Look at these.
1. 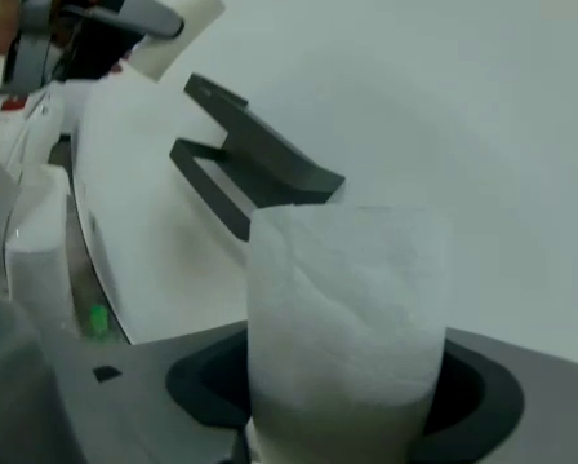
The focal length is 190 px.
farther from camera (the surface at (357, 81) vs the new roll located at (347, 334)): The surface at (357, 81).
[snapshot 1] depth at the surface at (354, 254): 6.3 cm.
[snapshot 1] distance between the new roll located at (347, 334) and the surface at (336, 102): 20.8 cm.
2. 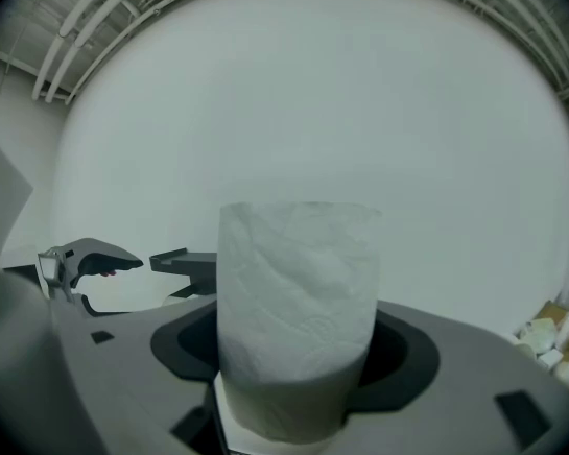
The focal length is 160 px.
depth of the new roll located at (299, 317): 6.2 cm.
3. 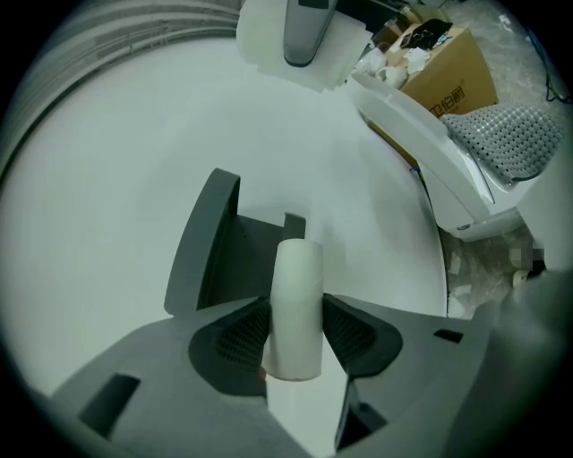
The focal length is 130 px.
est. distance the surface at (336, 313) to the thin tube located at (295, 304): 2.8 cm.
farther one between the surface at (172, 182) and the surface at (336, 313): The surface at (172, 182).
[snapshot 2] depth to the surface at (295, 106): 23.3 cm.
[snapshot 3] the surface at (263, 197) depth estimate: 19.0 cm.
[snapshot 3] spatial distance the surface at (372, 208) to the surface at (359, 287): 15.6 cm.
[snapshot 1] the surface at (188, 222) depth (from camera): 31.6 cm.
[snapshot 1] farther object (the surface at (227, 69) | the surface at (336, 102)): The surface at (227, 69).
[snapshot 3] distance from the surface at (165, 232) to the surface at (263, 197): 13.9 cm.
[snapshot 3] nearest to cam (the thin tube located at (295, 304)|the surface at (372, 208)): The thin tube located at (295, 304).
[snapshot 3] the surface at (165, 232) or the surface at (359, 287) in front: The surface at (165, 232).
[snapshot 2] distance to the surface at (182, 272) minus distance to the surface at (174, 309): 11.1 cm.
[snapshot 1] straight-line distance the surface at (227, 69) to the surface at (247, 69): 4.0 cm.
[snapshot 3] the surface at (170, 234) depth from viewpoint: 13.5 cm.
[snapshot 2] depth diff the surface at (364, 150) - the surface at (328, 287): 15.5 cm.
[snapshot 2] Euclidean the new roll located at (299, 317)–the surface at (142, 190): 42.4 cm.
